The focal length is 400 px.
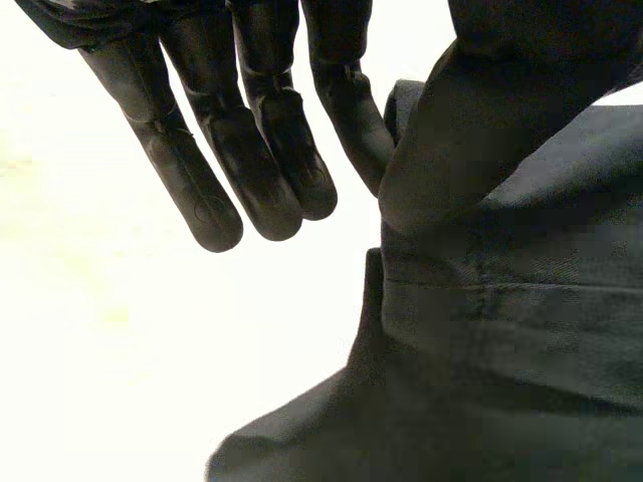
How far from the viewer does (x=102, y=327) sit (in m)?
0.472

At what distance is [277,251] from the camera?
61.7cm

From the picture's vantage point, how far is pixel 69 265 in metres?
0.464

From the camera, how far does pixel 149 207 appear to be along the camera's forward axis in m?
0.524

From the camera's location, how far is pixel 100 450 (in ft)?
1.356

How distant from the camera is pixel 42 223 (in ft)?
1.495

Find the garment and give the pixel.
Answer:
(503, 332)

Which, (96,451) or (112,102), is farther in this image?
(112,102)

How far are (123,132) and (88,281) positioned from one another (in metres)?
0.201

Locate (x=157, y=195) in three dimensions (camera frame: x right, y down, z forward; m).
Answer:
(-0.224, -0.067, 0.532)

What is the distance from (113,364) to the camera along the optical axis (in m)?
0.472

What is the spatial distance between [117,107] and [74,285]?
239 millimetres

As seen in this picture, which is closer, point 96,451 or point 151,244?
point 96,451

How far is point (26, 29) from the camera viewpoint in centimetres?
47.8

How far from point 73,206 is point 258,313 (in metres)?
0.271

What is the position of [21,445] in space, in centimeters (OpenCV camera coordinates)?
(-31.8, 21.3, 41.5)

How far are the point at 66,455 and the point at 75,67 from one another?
46.7cm
